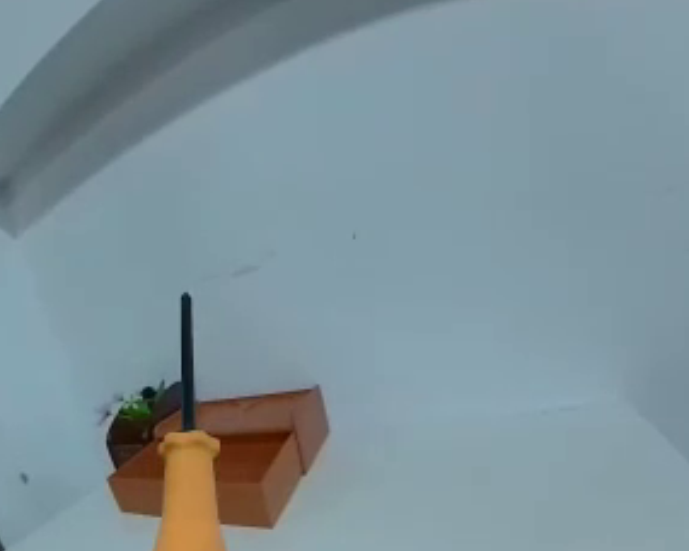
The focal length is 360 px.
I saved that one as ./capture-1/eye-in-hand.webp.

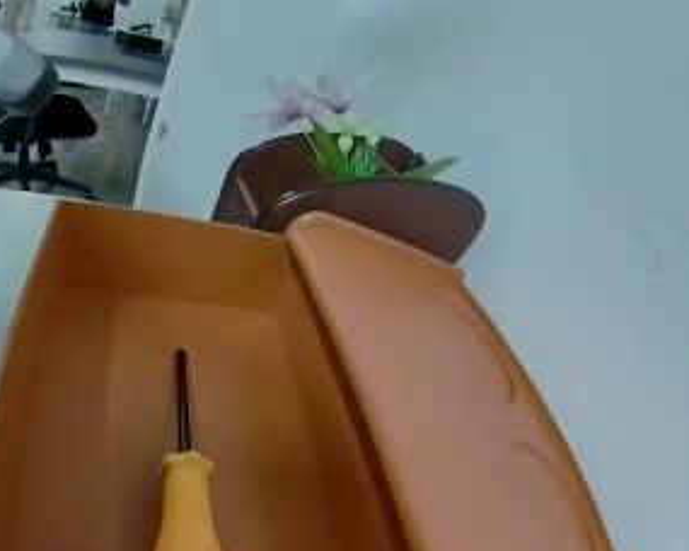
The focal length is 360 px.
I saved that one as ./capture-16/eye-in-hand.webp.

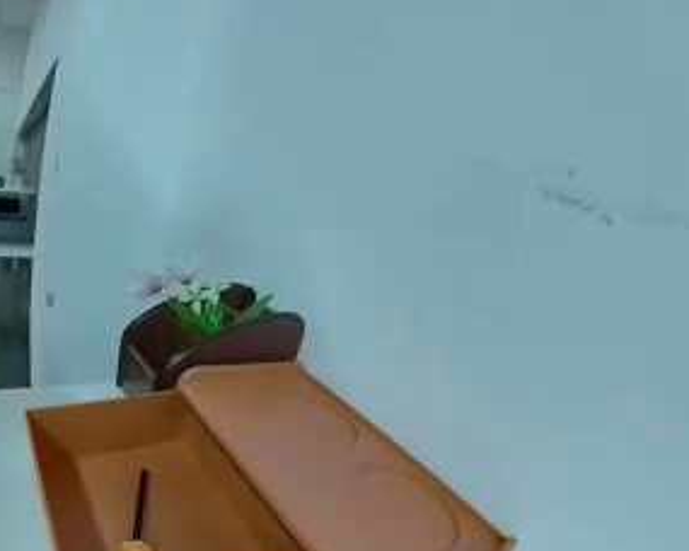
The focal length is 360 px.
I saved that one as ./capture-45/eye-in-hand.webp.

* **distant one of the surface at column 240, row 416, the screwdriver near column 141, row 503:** The surface at column 240, row 416.
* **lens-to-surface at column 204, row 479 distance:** 24.9cm.
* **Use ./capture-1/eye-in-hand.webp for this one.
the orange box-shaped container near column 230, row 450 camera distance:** 50.2cm.
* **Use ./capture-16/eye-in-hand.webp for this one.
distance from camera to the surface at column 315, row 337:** 19.5cm.
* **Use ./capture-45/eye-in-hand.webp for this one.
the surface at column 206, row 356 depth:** 29.7cm.
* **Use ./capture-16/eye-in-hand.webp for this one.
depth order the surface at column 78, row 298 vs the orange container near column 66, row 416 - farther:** The surface at column 78, row 298.
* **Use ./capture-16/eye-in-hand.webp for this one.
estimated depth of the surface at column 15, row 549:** 6.6cm.
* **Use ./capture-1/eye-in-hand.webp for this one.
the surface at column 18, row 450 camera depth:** 55.4cm.
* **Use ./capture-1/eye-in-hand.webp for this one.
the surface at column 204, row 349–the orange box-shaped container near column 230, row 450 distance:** 22.9cm.
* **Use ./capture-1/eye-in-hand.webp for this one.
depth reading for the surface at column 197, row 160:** 65.1cm.
